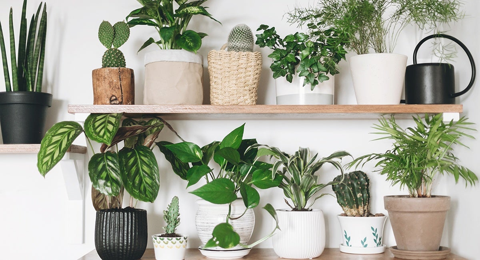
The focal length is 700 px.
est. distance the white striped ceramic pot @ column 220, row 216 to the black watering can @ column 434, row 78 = 2ft.
